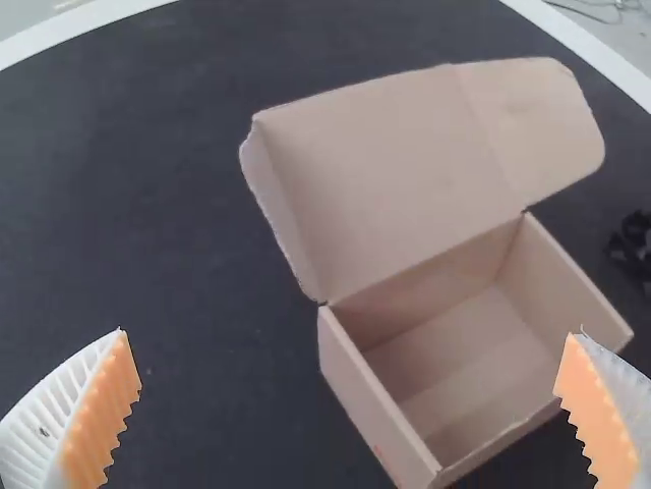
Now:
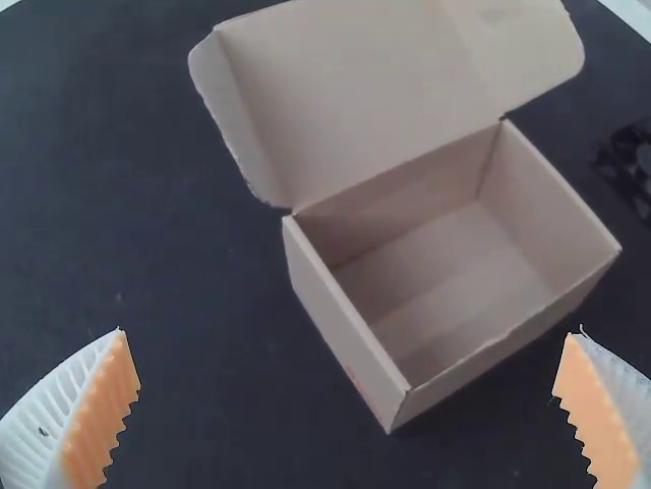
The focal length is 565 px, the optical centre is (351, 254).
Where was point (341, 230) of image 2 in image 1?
[371, 319]
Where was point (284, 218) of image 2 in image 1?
[320, 308]
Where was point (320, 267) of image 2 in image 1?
[357, 356]
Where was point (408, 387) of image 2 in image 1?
[439, 468]
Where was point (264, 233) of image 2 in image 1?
[294, 317]
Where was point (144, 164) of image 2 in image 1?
[174, 242]
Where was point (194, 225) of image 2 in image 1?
[225, 306]
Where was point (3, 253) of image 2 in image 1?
[30, 317]
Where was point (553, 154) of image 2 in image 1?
[568, 240]
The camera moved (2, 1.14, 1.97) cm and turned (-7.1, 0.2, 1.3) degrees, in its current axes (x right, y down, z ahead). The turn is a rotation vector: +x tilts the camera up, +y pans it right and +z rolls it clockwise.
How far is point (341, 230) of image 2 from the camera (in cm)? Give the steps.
Match in image 1: (371, 319)
Lens distortion: small
Without the rotation = (371, 319) rotated by (7.1, -0.2, -1.3) degrees = (370, 248)
Shift in x = 370 - 341 = 29 px
Pixels from centre = 370 - 351 = 19 px
Depth = (focal length * move right - pixels from centre * move ahead) / shift = (565 * 2 - 19 * 1.97) / 29 = (1130 - 37.43) / 29 = 1092.57 / 29 = 37.7 cm
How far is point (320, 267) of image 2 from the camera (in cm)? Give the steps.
Match in image 1: (357, 356)
Lens distortion: small
Without the rotation = (357, 356) rotated by (7.1, -0.2, -1.3) degrees = (356, 285)
Shift in x = 356 - 320 = 36 px
Pixels from centre = 356 - 351 = 5 px
Depth = (focal length * move right - pixels from centre * move ahead) / shift = (565 * 2 - 5 * 1.97) / 36 = (1130 - 9.85) / 36 = 1120.15 / 36 = 31.1 cm
